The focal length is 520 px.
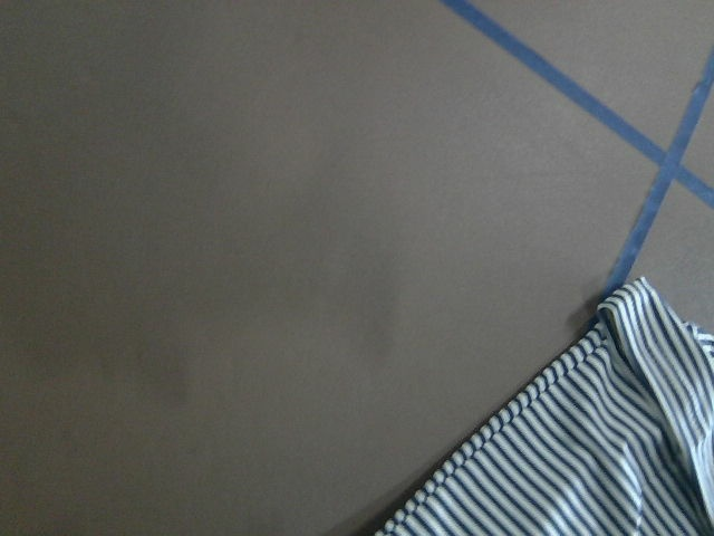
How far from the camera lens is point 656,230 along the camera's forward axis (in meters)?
0.287

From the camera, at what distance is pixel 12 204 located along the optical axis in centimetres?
20.8

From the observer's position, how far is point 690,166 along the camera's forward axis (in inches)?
11.71

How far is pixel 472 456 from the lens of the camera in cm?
24.8

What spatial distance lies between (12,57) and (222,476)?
19.4cm

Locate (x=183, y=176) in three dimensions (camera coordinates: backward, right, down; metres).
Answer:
(-0.226, -0.076, -0.041)

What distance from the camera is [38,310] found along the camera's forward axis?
207mm

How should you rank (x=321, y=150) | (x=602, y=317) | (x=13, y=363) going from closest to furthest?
(x=13, y=363) < (x=321, y=150) < (x=602, y=317)

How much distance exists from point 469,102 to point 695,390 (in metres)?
0.189

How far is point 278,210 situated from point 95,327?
3.57 inches

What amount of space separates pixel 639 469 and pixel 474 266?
134 mm

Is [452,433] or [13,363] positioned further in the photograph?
[452,433]

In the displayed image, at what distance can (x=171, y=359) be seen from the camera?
0.715 ft

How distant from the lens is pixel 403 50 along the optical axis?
25.9 cm

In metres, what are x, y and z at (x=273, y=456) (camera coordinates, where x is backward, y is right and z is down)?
(-0.225, -0.036, 0.080)

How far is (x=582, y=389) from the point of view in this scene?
0.264 m

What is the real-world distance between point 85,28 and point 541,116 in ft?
0.727

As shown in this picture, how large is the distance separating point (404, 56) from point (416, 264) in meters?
0.104

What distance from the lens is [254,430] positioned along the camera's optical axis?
0.734 ft

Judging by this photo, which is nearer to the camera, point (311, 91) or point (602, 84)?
point (311, 91)

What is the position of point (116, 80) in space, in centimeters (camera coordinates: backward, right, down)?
(-22.2, -10.3, -8.1)

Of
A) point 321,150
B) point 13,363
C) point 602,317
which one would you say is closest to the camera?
point 13,363

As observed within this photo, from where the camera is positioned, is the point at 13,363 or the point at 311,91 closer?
the point at 13,363
